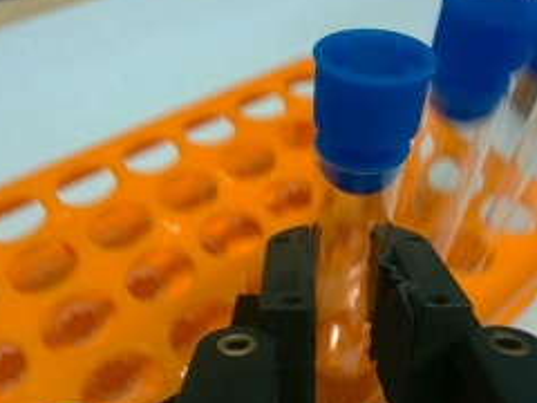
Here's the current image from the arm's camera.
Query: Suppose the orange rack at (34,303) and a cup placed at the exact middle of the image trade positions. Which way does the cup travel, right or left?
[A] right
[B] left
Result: [B]
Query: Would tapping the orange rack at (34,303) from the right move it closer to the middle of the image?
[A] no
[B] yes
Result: [A]
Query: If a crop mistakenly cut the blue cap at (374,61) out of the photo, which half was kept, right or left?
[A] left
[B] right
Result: [A]
